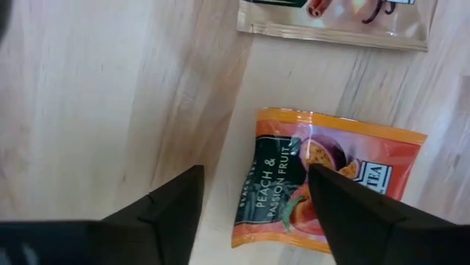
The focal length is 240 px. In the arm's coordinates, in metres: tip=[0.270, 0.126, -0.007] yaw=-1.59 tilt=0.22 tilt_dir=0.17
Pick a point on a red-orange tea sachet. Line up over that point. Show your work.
Red-orange tea sachet: pixel (299, 193)
Where the gripper would land: (258, 176)
Gap right in the picture ~ 0.019 m
Gap up in the picture ~ -0.007 m
Picture right, in the arm's axes = (cos(yaw), sin(yaw)) = (cos(-1.59), sin(-1.59)) = (-0.019, -1.000)
Picture up, in the arm's axes = (-sin(yaw), cos(yaw)) = (1.000, -0.019)
Move = gap right * picture right + gap up * picture up = 0.019 * (-0.019, -1.000) + (-0.007) * (1.000, -0.019) = (-0.007, -0.019) m
Goal = tip + move = (0.270, 0.126) + (-0.007, -0.019) = (0.263, 0.107) m
Length of the move = sqrt((-0.007)**2 + (-0.019)**2) = 0.02025 m
Lined up before the move (within 0.02 m)? 0.02025 >= 0.02, so no
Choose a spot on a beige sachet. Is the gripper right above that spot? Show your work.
Beige sachet: pixel (334, 21)
Where the gripper would land: (258, 176)
Gap right in the picture ~ 0.029 m
Gap up in the picture ~ 0.065 m
Picture right, in the arm's axes = (cos(yaw), sin(yaw)) = (cos(-1.59), sin(-1.59)) = (-0.019, -1.000)
Picture up, in the arm's axes = (-sin(yaw), cos(yaw)) = (1.000, -0.019)
Move = gap right * picture right + gap up * picture up = 0.029 * (-0.019, -1.000) + 0.065 * (1.000, -0.019) = (0.064, -0.030) m
Goal = tip + move = (0.270, 0.126) + (0.064, -0.030) = (0.334, 0.096) m
Length of the move = sqrt(0.064**2 + (-0.030)**2) = 0.071 m
Lined up (within 0.02 m)? 0.071 >= 0.02, so no
